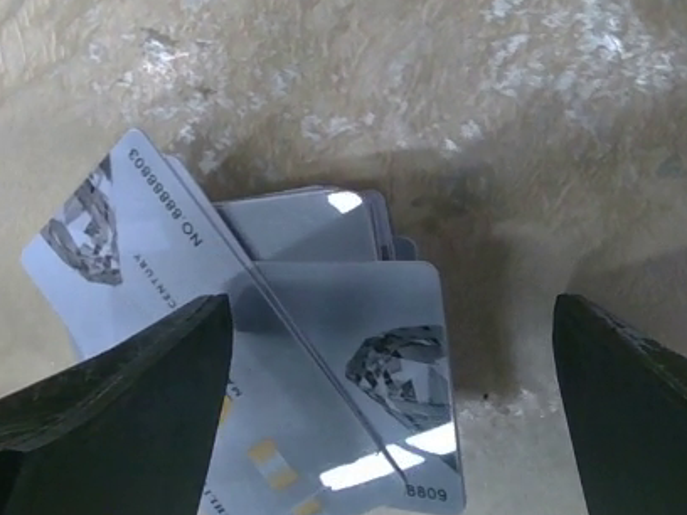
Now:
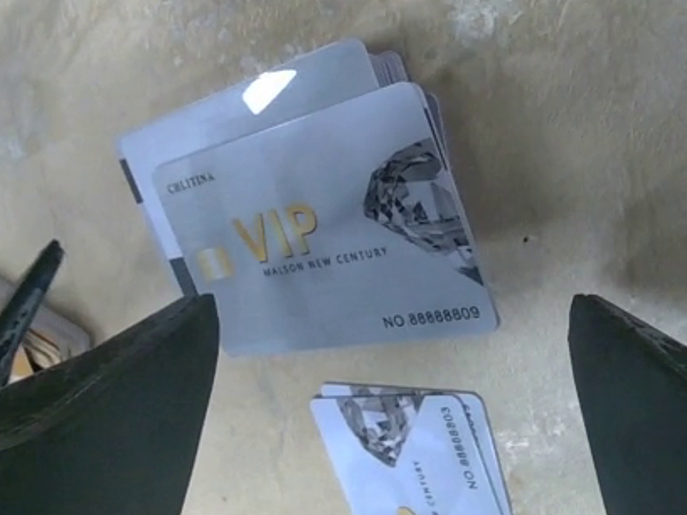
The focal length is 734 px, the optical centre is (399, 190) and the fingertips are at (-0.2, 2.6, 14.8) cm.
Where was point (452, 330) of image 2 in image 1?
[419, 508]
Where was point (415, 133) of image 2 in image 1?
[425, 316]
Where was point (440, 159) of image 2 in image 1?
[442, 344]
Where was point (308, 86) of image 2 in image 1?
[299, 228]
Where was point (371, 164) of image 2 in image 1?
[367, 330]
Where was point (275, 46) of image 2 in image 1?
[243, 157]
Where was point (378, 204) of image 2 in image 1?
[363, 370]
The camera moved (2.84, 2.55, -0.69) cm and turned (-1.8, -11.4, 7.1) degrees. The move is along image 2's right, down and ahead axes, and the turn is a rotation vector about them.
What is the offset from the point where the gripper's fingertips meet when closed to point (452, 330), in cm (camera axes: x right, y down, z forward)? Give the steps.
Same point in image 1: (419, 508)
Lens distortion: small
With the camera's turn undone = (419, 508) rotated by (1.8, 11.4, -7.1) degrees = (605, 476)
Parallax in x = 605 - 452 = 153 px
Pixels from centre = 605 - 399 = 206 px
Depth = (focal length · move right - pixels from centre · move ahead) / parallax = (734 · 2.84 - 206 · (-0.69)) / 153 = (2084.56 - (-142.14)) / 153 = 2226.7 / 153 = 14.6 cm
Right of the camera = (x - centre x) · depth / focal length = (452 - 399) · 14.6 / 734 = 1.1 cm
Down from the camera = (y - centre y) · depth / focal length = (330 - 190) · 14.6 / 734 = 2.8 cm
From the fingertips = (right, down, depth) - fingertips = (1.1, 2.8, 14.6) - (-0.2, 2.6, 14.8) = (1.3, 0.2, -0.2) cm
If I closed now, would that point be between the fingertips? yes
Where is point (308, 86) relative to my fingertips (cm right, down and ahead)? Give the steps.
Same point in image 1: (299, 228)
Lens distortion: small
With the camera's turn undone = (299, 228) rotated by (1.8, 11.4, -7.1) degrees = (449, 208)
Parallax in x = 449 - 308 = 141 px
Pixels from centre = 449 - 399 = 50 px
Depth = (focal length · move right - pixels from centre · move ahead) / parallax = (734 · 2.84 - 50 · (-0.69)) / 141 = (2084.56 - (-34.5)) / 141 = 2119.06 / 141 = 15.0 cm
Right of the camera = (x - centre x) · depth / focal length = (308 - 399) · 15.0 / 734 = -1.9 cm
Down from the camera = (y - centre y) · depth / focal length = (86 - 190) · 15.0 / 734 = -2.1 cm
From the fingertips = (right, down, depth) - fingertips = (-1.9, -2.1, 15.0) - (-0.2, 2.6, 14.8) = (-1.7, -4.7, 0.2) cm
If I closed now, would that point be between the fingertips? no
